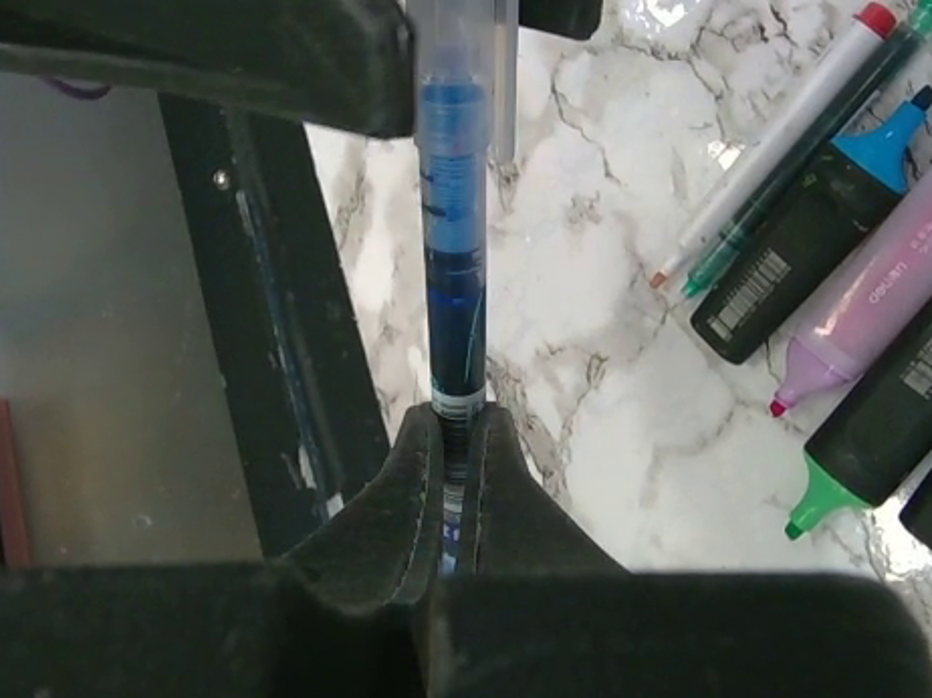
Edge to edge, the blue pen near (846, 192) spans 1.0 inches.
The estimate for the length of the blue pen near (846, 192) is 3.8 inches.
